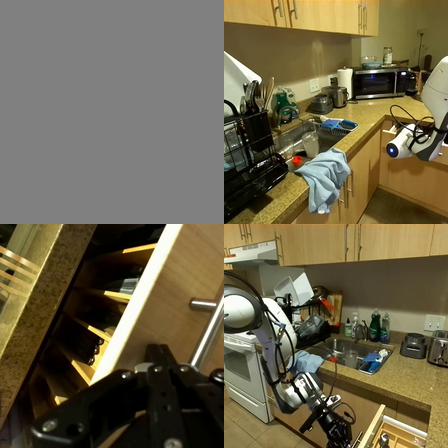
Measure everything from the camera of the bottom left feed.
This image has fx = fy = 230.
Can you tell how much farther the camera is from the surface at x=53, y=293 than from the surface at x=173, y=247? 14.7 cm
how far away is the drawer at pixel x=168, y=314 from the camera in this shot 17.9 cm
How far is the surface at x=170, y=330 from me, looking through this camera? 18.2 cm
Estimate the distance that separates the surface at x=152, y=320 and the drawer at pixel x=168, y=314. 1.5 cm
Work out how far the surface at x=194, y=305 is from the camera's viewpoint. 18.2 cm
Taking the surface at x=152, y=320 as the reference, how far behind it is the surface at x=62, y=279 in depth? 14.5 cm
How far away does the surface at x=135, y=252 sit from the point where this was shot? 34.2 cm
